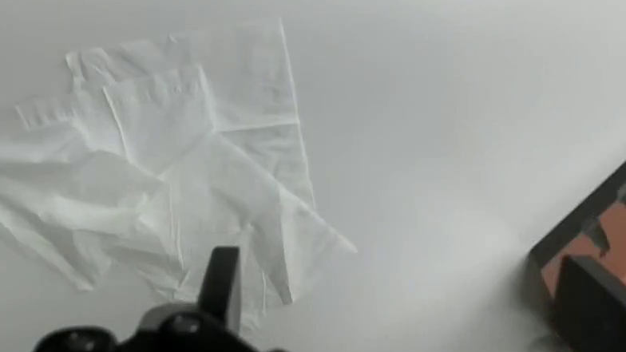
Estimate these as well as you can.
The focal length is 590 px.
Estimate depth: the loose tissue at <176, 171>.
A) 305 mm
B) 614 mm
B)
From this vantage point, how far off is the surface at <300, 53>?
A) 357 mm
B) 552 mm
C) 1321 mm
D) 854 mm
B)
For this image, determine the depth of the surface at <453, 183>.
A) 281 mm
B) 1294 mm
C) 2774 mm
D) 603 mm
D)
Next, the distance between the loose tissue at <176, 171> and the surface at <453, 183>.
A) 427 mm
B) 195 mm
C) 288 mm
C)
